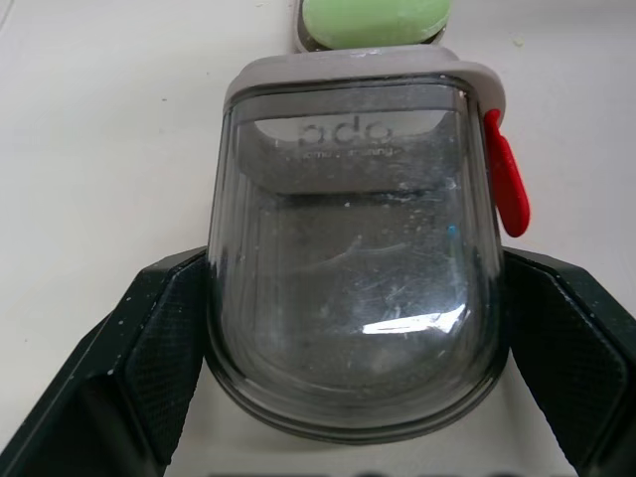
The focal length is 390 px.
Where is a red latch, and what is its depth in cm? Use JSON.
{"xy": [511, 198], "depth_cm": 9.5}
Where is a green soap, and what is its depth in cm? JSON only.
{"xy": [339, 24], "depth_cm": 12.7}
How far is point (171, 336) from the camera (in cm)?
7.1
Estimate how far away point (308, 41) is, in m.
0.135
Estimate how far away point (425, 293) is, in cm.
7.6
